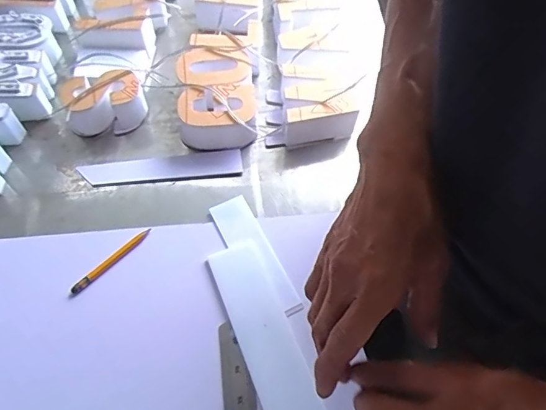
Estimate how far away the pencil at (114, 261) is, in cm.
45.8
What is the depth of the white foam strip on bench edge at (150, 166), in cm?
52.1
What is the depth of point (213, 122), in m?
0.503
